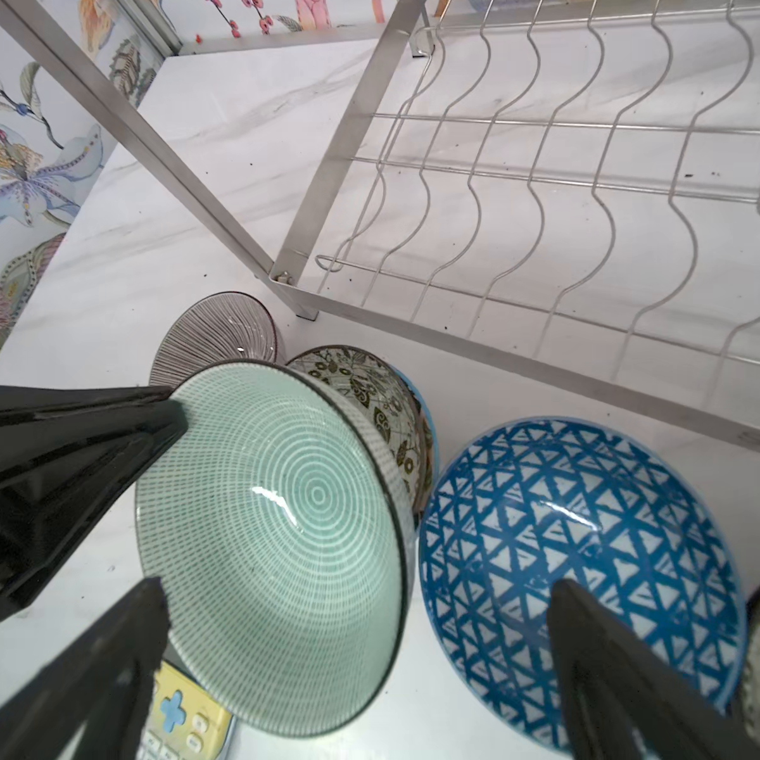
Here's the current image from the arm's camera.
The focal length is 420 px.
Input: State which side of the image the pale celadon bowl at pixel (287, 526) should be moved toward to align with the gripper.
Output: right
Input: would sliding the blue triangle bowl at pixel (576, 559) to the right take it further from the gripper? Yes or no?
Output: yes
